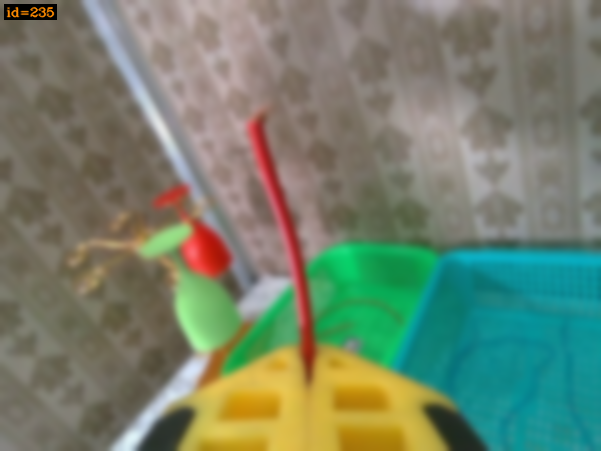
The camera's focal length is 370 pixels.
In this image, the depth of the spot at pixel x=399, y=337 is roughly 0.512 meters.
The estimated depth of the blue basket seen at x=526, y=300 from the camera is 0.564 meters.
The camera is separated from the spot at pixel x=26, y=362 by 0.629 meters.
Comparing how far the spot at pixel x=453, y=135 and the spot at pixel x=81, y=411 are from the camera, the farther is the spot at pixel x=81, y=411.
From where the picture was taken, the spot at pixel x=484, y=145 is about 0.528 meters away.
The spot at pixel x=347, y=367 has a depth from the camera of 0.078 meters.
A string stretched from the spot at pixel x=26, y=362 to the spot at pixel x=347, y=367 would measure 0.765 meters.
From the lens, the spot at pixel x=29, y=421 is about 0.630 meters away.
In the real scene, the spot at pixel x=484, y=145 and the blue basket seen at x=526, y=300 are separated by 0.249 meters, point to point.
